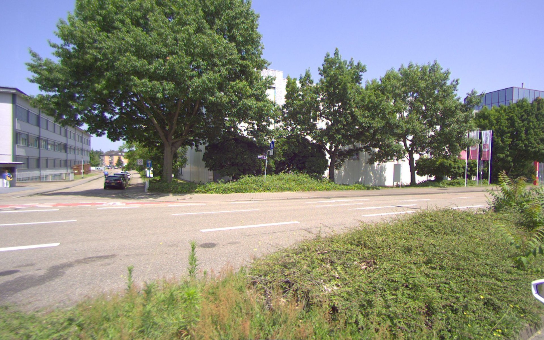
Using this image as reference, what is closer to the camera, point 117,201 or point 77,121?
point 117,201

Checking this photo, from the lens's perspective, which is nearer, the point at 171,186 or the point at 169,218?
the point at 169,218

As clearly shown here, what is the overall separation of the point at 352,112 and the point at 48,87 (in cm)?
2139

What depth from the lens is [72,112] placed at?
18.6m

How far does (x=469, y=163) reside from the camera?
41033 mm

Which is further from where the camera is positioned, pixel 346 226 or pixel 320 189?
pixel 320 189

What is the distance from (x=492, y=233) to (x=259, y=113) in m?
20.0

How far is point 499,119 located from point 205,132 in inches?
1608

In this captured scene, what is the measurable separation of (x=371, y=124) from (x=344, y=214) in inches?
571

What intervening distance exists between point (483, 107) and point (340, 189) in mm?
34691

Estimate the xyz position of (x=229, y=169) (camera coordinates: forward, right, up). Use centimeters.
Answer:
(2383, -380, 17)

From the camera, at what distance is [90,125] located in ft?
78.3

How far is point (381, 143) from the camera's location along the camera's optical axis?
95.8ft

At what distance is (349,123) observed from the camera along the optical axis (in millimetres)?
27278

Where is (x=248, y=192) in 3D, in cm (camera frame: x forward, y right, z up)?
(1837, -166, -129)

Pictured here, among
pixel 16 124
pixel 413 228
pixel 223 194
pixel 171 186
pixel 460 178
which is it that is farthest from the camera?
pixel 16 124

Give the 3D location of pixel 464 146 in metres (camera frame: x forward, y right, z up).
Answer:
(35.48, 24.22, 3.15)

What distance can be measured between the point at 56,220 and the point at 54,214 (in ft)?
4.53

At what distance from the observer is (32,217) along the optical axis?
8.65 meters

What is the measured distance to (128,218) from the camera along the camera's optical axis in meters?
8.84

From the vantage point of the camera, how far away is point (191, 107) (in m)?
27.5

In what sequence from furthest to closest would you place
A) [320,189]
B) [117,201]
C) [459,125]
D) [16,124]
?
[16,124]
[459,125]
[320,189]
[117,201]

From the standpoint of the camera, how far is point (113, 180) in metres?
28.8
